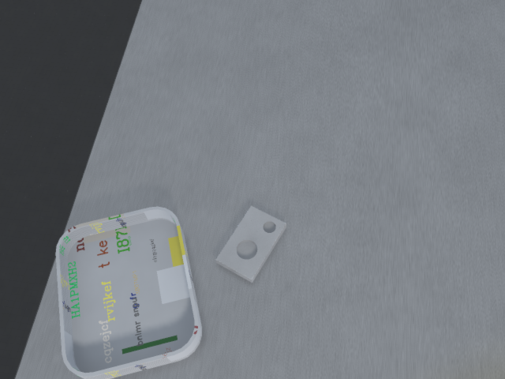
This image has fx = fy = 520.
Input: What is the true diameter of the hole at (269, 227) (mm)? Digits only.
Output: 12
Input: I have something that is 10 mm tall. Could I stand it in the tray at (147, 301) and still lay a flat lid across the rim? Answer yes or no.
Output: Yes
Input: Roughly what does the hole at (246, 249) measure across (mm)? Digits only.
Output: 20
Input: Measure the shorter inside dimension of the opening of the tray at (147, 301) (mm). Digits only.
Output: 109
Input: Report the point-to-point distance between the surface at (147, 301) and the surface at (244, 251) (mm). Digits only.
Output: 98
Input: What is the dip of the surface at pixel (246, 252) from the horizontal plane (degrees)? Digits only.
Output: 0
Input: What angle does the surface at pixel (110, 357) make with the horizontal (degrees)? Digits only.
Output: 0
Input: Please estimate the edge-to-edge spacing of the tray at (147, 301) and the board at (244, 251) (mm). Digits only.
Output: 24
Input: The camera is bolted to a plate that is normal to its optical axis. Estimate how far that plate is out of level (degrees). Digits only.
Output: 29
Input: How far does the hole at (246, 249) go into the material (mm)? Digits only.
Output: 4
